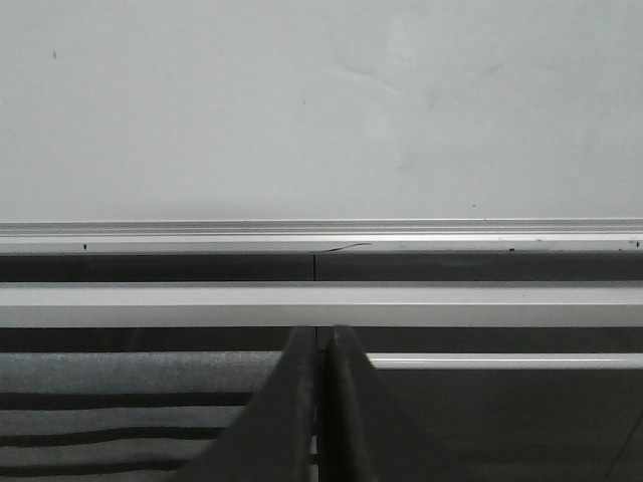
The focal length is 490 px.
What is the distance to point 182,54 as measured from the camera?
20.0 cm

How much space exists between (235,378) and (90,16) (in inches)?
8.59

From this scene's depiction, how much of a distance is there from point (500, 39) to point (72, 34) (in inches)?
6.64

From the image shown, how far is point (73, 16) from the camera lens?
7.66 inches

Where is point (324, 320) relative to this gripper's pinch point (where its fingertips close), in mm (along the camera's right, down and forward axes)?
(1, 24, 165)

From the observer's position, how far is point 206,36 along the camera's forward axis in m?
0.196

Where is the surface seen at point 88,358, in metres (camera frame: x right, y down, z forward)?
(-0.141, 0.083, 0.302)

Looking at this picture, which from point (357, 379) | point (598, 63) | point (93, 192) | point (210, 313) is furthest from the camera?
point (210, 313)

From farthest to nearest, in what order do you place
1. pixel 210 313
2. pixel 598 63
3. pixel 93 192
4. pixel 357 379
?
pixel 210 313
pixel 93 192
pixel 598 63
pixel 357 379

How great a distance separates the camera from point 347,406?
7.9 cm

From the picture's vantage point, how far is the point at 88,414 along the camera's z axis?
0.327 meters

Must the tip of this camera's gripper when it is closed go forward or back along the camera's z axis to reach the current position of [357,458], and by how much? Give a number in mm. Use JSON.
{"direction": "back", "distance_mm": 51}

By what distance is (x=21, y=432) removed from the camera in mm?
337

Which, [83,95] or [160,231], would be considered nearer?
[83,95]

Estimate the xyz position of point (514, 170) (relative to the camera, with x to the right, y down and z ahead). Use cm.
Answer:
(8.8, -2.3, 22.8)

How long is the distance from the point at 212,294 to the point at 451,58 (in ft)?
0.570

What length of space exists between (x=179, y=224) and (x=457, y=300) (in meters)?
0.154

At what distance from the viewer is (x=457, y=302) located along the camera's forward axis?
27.5 cm

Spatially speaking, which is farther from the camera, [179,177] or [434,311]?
[434,311]

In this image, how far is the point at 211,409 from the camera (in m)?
0.325

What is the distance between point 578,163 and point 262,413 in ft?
0.661

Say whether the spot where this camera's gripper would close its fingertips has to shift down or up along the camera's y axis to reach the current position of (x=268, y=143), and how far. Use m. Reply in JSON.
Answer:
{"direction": "up", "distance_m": 0.068}

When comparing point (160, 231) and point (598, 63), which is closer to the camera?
point (598, 63)

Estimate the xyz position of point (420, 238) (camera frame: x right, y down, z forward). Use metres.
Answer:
(0.050, 0.009, 0.251)

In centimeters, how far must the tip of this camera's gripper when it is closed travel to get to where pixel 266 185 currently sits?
13.0

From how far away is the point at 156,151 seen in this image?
0.224 m

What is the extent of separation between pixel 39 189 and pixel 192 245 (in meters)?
0.076
